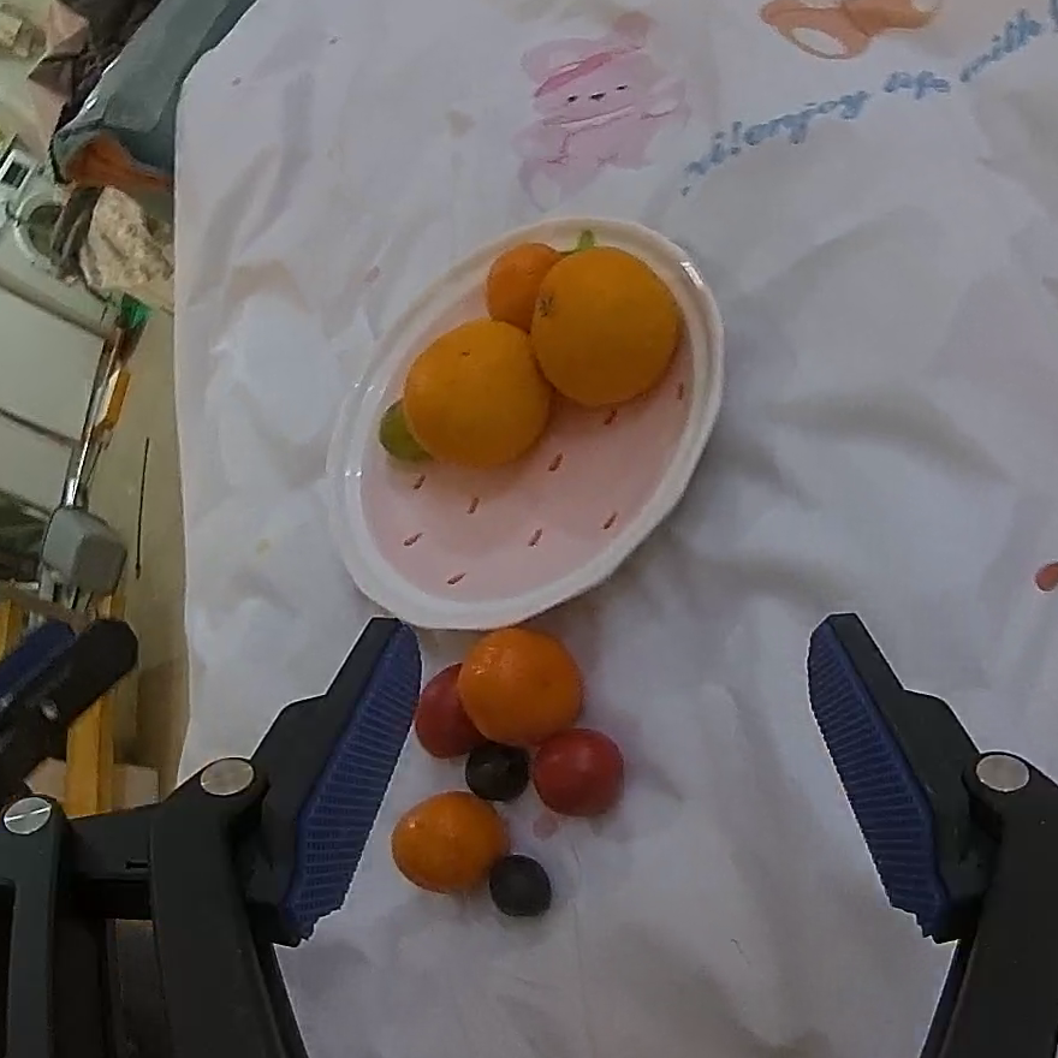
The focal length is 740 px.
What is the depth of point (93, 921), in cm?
5.8
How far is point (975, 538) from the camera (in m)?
0.203
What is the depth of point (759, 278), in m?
0.285
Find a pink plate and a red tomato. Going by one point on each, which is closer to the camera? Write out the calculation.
Pink plate: pixel (439, 544), depth: about 32.1 cm
Red tomato: pixel (580, 766), depth: about 23.0 cm
Depths: 23.0 < 32.1
Answer: red tomato
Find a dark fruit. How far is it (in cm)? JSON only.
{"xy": [519, 885], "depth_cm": 22.5}
